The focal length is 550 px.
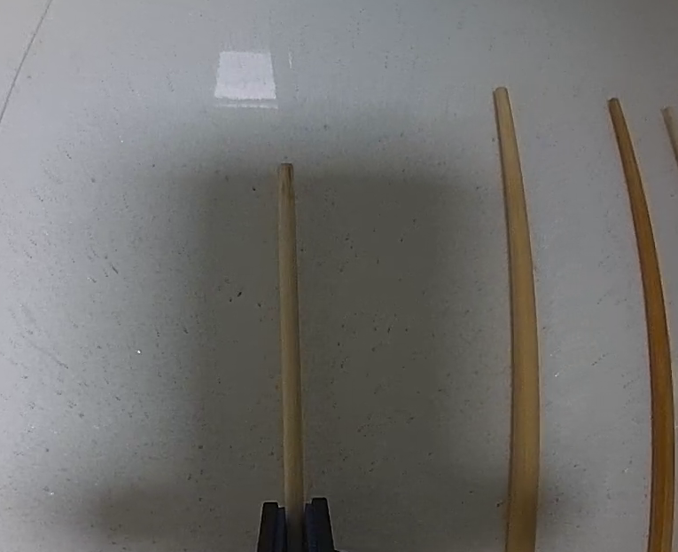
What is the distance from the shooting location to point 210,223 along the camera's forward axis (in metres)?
0.15

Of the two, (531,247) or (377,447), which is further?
(531,247)

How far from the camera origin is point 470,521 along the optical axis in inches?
5.15

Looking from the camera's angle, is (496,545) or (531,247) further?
(531,247)

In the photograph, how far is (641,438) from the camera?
14.6cm

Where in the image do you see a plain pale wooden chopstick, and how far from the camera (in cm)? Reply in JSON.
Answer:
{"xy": [289, 343], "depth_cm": 14.1}

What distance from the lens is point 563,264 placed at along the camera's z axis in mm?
161

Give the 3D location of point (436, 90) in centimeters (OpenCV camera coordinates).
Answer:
(3.4, -6.4, 17.9)

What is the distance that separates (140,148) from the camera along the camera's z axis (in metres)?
0.16

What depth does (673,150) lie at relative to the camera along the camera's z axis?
0.19 metres

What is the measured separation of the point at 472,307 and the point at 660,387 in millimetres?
70

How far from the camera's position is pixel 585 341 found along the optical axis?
154 mm

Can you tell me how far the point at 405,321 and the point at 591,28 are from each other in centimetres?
17.0

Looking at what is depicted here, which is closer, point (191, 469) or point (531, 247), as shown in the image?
point (191, 469)

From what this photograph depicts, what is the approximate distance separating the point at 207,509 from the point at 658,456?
13.6cm

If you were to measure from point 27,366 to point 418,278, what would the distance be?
0.365ft

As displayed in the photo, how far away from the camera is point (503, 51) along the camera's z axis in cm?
19.2

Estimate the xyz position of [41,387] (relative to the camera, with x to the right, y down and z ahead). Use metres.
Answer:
(-0.080, 0.027, 0.129)
